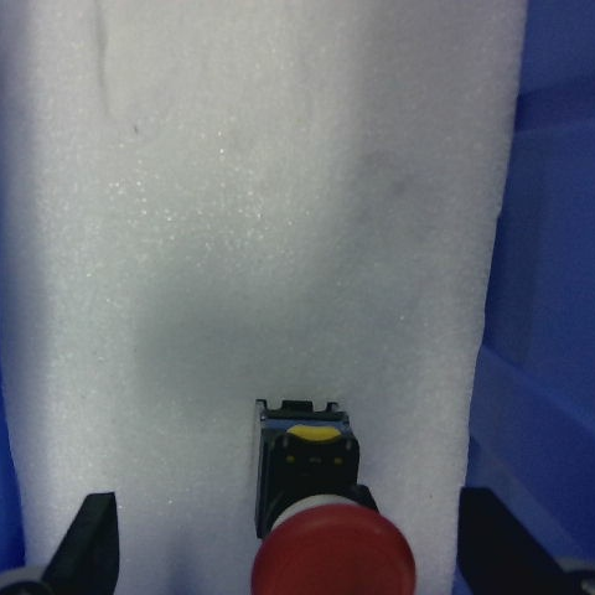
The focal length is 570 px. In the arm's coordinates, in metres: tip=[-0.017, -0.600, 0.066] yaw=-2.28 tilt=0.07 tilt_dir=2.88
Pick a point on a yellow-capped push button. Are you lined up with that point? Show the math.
Yellow-capped push button: at (308, 433)
Spot straight below the gripper: (283, 505)
Error right in the picture ≈ 0.008 m
Error up in the picture ≈ 0.017 m
Picture right, in the arm's axes = (cos(yaw), sin(yaw)) = (cos(-2.28), sin(-2.28)) = (-0.651, -0.759)
Picture up, in the arm's axes = (-sin(yaw), cos(yaw)) = (0.759, -0.651)
Move = error right * picture right + error up * picture up = 0.008 * (-0.651, -0.759) + 0.017 * (0.759, -0.651) = (0.008, -0.017) m
Target = tip + move = (-0.017, -0.600) + (0.008, -0.017) = (-0.009, -0.617) m
Distance to move = sqrt(0.008^2 + (-0.017)^2) = 0.019 m
Lined up (within 0.02 m)? 0.019 < 0.02, so yes
